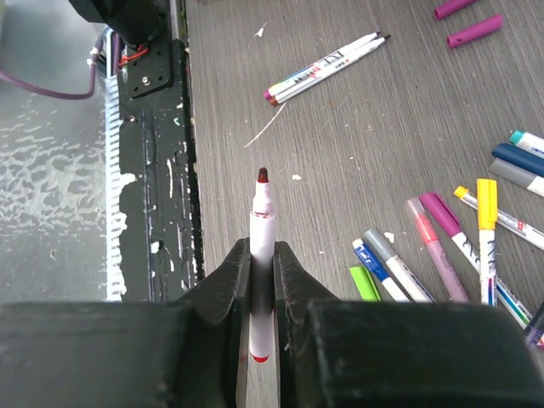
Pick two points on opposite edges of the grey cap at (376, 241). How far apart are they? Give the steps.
Real size ≈ 3.0 cm
Opposite edges: (367, 231), (391, 257)
Apparent size = √((391 − 367)² + (257 − 231)²) = 35 px
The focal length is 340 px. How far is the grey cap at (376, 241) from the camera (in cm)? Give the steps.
Depth = focal length × real size / apparent size = 340 × 3.0 / 35 = 29.1 cm
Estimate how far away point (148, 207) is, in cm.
40.3
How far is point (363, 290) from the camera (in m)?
0.28
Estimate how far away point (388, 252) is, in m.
0.28
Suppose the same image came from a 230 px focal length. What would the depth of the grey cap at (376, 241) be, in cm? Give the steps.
Depth = focal length × real size / apparent size = 230 × 3.0 / 35 = 19.7 cm
